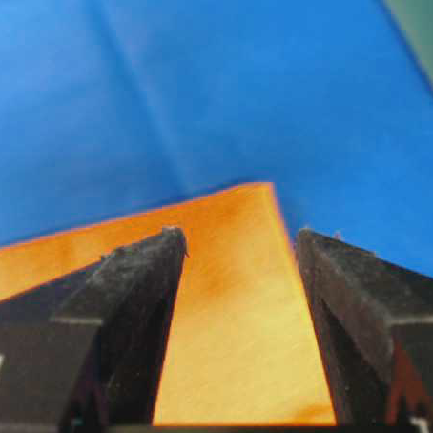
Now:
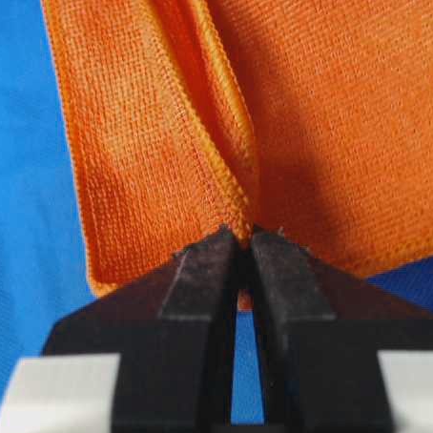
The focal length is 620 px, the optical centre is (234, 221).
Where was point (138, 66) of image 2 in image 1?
out of view
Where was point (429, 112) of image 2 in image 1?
out of view
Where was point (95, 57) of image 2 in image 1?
out of view
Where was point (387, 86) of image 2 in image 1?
out of view
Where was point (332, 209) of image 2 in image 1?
out of view
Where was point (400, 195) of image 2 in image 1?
out of view
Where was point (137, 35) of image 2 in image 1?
out of view
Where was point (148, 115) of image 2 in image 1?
out of view
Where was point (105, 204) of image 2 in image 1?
out of view
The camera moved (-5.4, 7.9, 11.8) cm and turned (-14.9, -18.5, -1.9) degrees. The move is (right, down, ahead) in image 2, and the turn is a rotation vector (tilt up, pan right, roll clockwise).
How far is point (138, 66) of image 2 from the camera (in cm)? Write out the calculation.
In image 1: out of view, so can't triangulate
Depth: about 18.9 cm
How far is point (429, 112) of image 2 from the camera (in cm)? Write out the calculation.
In image 1: out of view, so can't triangulate
Depth: about 17.7 cm
